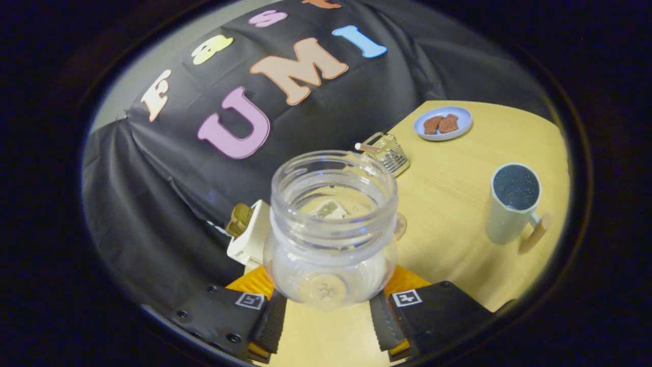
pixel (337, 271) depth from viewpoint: 8.0 cm
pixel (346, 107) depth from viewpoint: 61.3 cm
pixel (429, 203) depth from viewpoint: 27.4 cm
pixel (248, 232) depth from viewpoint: 33.0 cm
